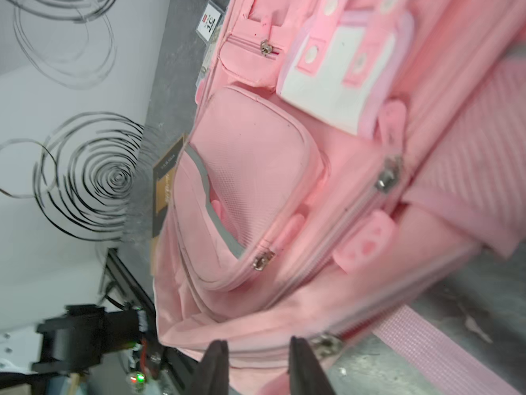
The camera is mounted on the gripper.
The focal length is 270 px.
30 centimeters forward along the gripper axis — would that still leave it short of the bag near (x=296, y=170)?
nope
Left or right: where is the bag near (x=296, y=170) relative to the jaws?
right
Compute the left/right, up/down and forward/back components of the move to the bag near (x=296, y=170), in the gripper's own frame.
right: 3.0 centimeters, up: 2.2 centimeters, forward: 11.0 centimeters
